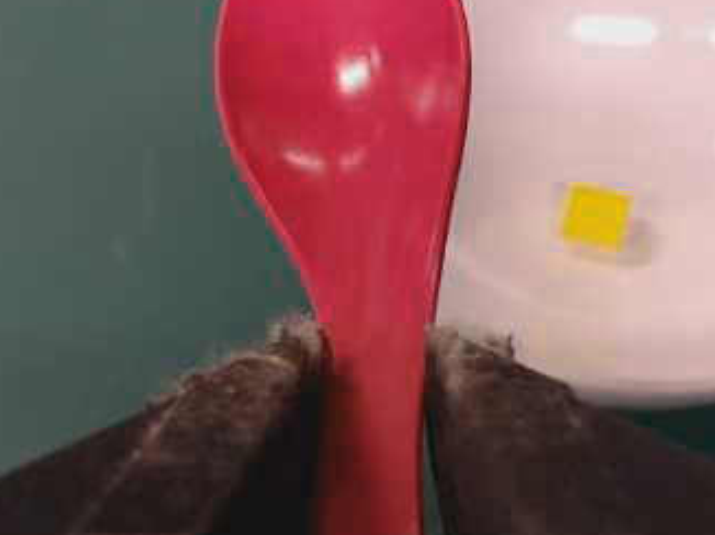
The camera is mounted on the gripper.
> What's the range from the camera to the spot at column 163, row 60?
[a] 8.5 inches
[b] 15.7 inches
b
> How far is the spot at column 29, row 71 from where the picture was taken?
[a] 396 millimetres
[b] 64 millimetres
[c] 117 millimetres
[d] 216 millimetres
a
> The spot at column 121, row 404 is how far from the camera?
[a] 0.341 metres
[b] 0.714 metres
a
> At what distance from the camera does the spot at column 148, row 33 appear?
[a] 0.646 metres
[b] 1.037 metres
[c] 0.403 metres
c
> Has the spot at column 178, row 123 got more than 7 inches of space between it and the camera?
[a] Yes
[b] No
a
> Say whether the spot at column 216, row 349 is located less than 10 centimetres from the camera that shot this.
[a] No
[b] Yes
a
